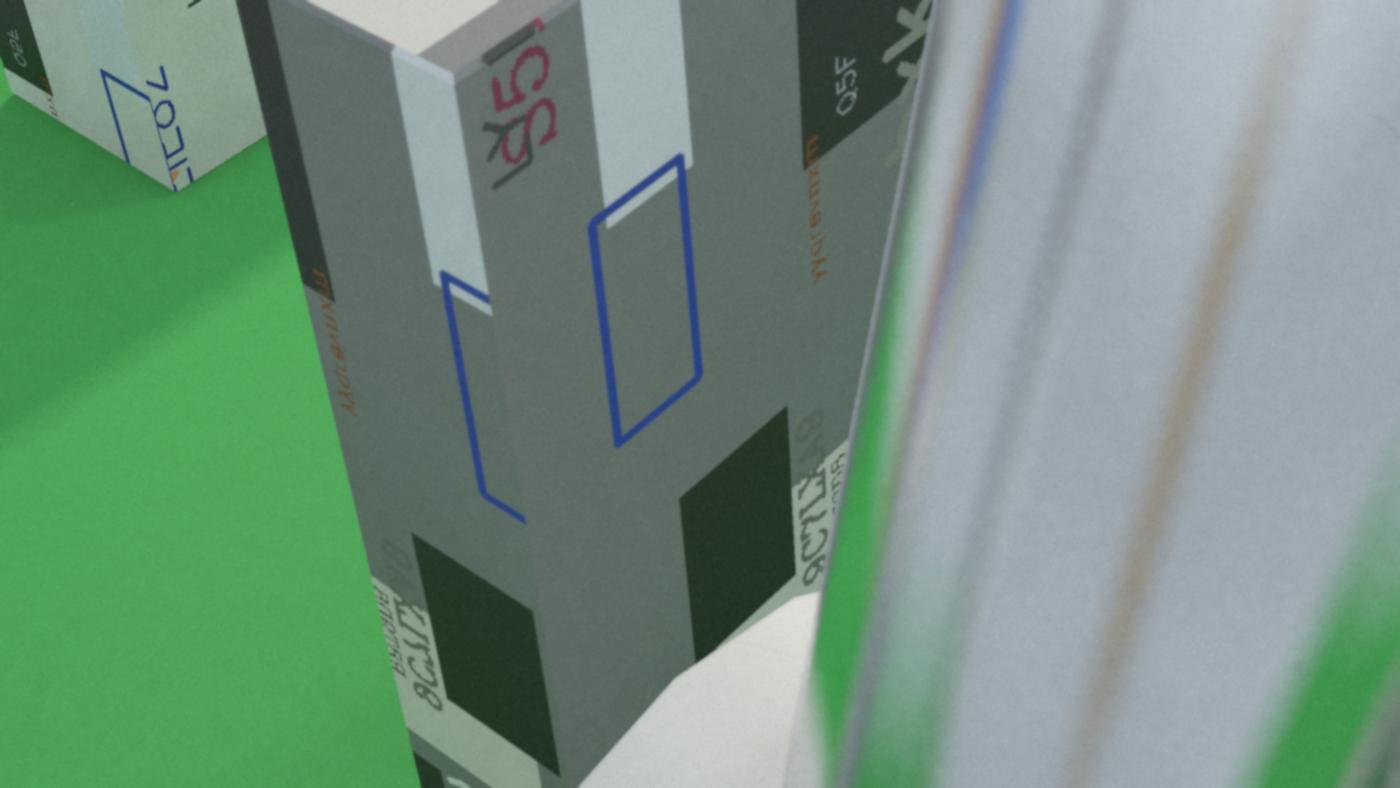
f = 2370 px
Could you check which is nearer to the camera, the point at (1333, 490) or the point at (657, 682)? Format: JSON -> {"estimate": "point at (1333, 490)"}
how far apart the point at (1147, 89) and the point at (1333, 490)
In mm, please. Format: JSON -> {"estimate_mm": 33}
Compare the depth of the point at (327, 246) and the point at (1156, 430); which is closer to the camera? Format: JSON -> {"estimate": "point at (1156, 430)"}
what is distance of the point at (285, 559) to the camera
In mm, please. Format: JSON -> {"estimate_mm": 455}
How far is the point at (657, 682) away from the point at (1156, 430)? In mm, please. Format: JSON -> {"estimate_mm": 205}
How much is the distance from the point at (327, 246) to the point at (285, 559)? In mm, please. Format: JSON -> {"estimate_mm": 158}
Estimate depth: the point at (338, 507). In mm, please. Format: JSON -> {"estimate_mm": 464}
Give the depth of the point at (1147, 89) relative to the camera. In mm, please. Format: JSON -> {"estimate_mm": 153}
